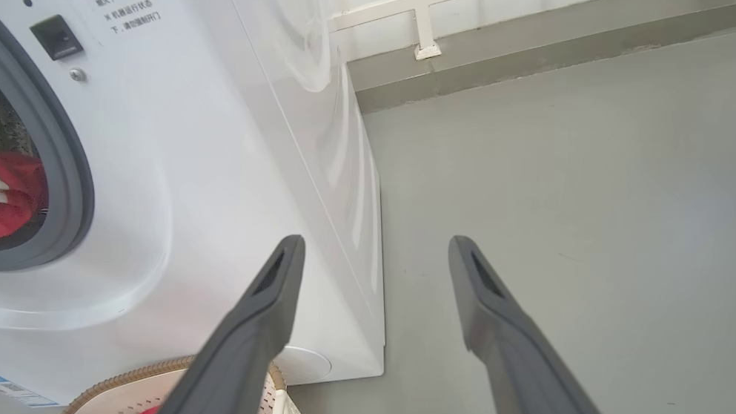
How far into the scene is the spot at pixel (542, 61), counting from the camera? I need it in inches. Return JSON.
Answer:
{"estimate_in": 36.1}
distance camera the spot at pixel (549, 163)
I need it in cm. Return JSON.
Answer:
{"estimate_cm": 66.7}
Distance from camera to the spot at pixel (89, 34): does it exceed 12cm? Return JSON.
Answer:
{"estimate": true}
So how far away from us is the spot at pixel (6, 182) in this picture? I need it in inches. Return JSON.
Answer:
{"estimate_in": 11.6}
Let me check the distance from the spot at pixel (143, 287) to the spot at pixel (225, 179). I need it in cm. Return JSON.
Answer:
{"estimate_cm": 16.8}
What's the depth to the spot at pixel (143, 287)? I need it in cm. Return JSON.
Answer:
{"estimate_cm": 32.6}
